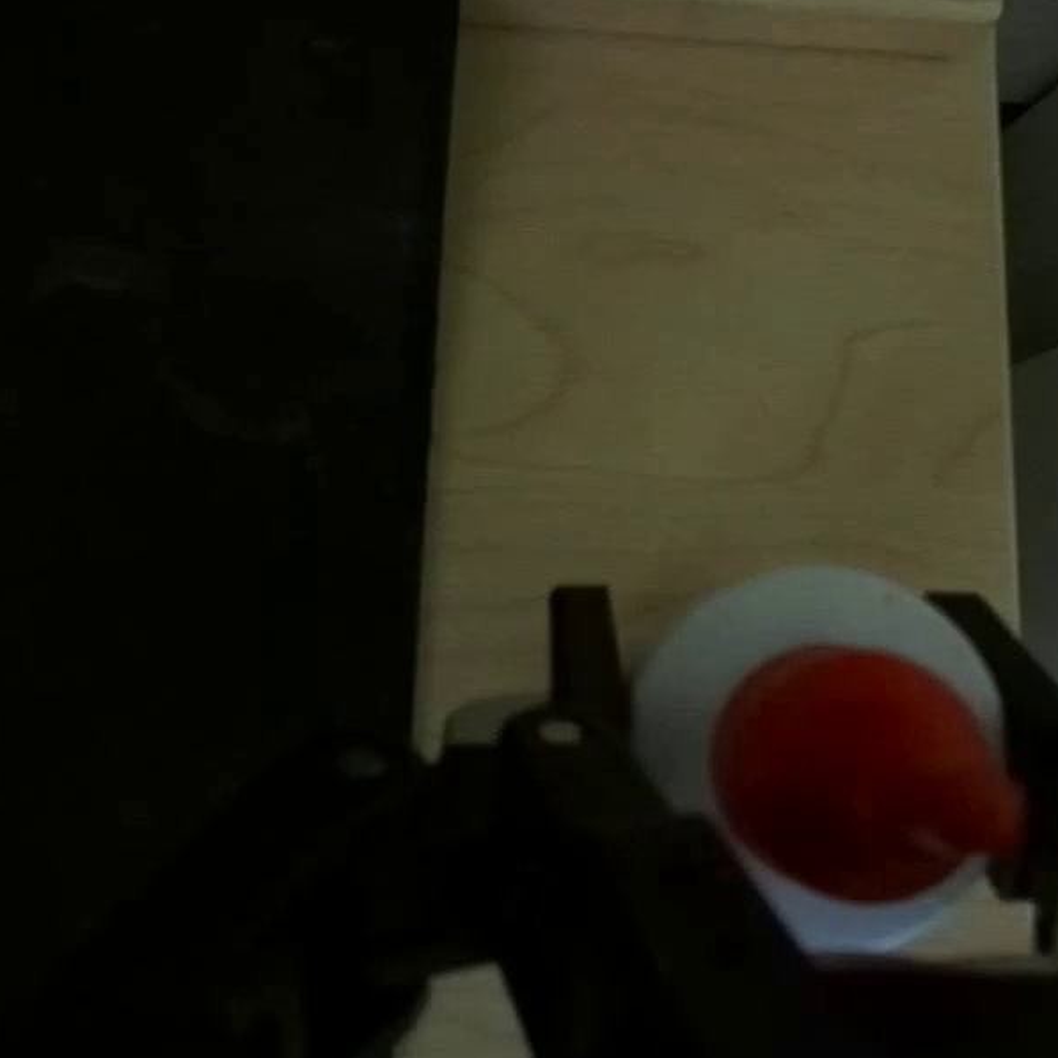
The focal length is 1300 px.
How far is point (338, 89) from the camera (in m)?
0.227
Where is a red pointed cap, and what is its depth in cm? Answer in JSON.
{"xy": [831, 765], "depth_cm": 12.1}
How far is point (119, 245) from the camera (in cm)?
22.0
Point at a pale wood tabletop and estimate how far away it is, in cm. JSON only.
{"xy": [723, 320], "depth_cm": 24.2}
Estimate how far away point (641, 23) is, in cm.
24.0
